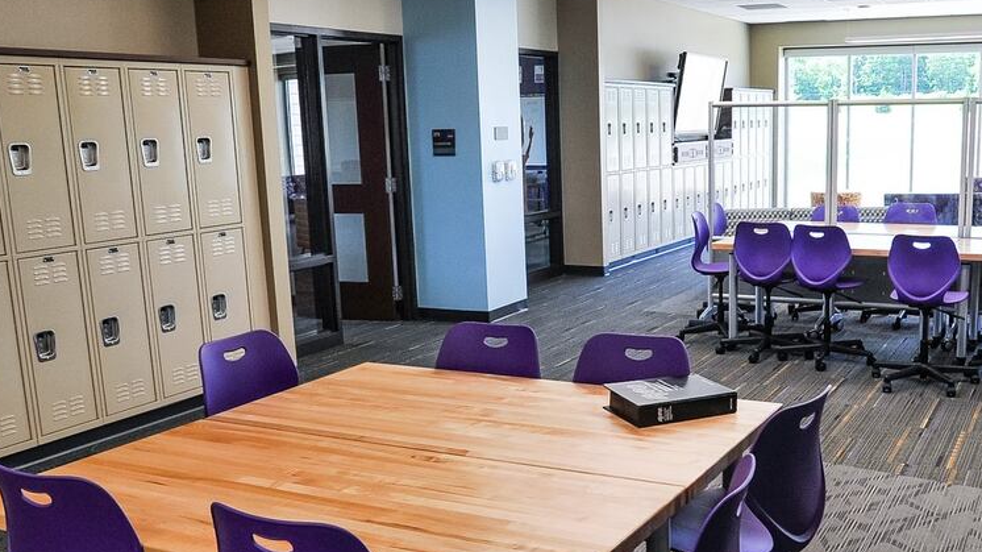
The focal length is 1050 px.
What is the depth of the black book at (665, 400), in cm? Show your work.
Endpoints: (609, 407), (737, 393)
True size ≈ 36.1 cm
Size in the image = √((737 - 609)² + (407 - 393)²) = 129 px
Distance from the camera = focal length × true size / size in the image = 1050 × 36.1 / 129 = 293.8 cm
